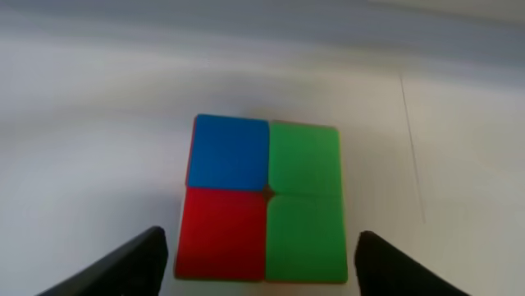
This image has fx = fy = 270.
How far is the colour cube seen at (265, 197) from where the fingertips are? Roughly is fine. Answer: 0.02 metres
